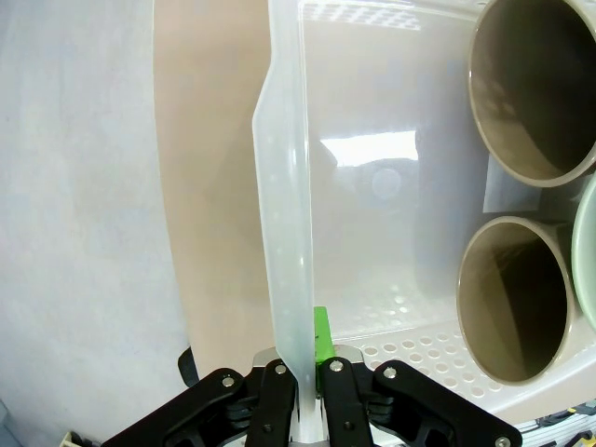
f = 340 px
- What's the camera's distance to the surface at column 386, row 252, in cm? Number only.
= 20.4
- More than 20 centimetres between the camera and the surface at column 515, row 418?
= yep
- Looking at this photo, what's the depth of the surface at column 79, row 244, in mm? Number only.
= 1220
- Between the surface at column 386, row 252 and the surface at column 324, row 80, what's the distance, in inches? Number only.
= 4.3
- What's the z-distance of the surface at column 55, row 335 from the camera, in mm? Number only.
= 1468
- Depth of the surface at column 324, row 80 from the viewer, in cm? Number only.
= 17.0
